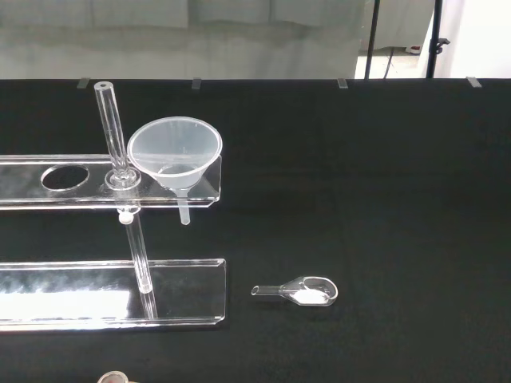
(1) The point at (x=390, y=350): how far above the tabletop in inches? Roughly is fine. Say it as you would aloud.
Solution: zero inches
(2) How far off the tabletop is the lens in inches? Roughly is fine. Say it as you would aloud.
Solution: nineteen inches
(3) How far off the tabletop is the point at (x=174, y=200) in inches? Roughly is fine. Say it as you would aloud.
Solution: seven inches
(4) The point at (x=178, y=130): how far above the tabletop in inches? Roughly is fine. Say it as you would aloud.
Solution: eight inches
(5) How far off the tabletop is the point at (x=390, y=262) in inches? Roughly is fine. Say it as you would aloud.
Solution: zero inches
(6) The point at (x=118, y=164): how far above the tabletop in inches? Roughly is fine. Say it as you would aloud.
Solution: eight inches
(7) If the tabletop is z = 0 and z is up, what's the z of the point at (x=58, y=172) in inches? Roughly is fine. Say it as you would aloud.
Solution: seven inches
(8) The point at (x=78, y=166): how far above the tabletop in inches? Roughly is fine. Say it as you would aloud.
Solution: seven inches
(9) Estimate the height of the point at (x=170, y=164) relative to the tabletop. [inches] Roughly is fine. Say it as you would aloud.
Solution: seven inches
